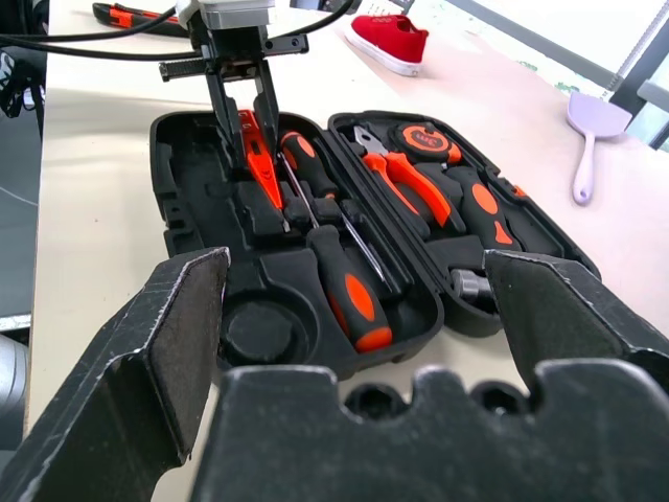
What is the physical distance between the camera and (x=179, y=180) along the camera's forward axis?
12.05 inches

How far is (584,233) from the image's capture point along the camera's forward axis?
1.331 ft

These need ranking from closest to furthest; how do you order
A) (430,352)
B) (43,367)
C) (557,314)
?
(557,314) → (43,367) → (430,352)

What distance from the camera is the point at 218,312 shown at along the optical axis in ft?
0.305

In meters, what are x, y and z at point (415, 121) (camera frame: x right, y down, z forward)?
(0.087, -0.132, 0.425)

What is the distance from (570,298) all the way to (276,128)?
0.283 m

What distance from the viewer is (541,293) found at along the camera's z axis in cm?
7.6

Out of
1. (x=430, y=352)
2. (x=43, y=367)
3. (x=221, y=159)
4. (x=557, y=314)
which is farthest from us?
(x=221, y=159)

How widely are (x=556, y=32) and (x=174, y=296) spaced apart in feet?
3.306

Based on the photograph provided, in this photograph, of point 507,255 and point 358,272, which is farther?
point 358,272

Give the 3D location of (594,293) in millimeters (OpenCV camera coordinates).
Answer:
(43, 7, 66)

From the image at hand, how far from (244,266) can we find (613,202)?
43.9 centimetres

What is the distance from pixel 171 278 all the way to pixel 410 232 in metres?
0.236

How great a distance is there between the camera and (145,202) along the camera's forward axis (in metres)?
0.292

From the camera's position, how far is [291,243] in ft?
0.916

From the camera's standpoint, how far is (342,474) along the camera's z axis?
3.9 cm

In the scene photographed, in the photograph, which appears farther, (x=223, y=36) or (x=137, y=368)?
(x=223, y=36)

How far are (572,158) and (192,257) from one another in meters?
0.578

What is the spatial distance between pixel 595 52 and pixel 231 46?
2.597ft

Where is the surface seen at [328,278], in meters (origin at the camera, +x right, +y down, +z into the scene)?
(-0.001, 0.018, 0.252)

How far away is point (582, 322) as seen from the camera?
6.5 cm

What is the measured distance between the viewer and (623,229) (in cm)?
42.9

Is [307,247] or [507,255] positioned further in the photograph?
[307,247]
